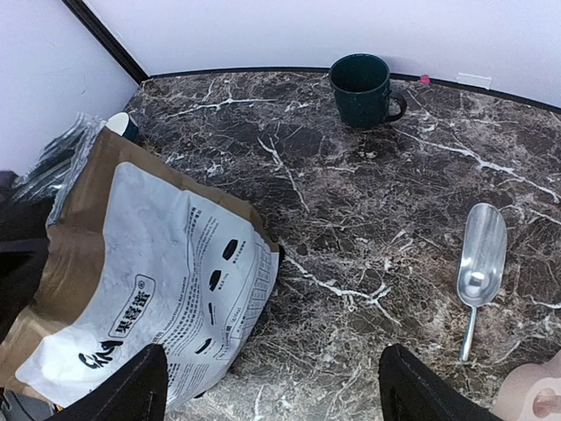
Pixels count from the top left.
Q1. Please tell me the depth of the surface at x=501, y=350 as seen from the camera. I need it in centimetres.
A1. 26.0cm

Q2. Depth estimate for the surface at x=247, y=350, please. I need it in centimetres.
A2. 36.8cm

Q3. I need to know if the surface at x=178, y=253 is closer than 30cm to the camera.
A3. yes

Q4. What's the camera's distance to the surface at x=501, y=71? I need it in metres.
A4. 0.369m

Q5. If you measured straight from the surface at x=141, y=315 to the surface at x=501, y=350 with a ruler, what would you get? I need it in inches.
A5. 15.1in

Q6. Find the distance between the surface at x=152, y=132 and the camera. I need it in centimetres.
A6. 62.0cm

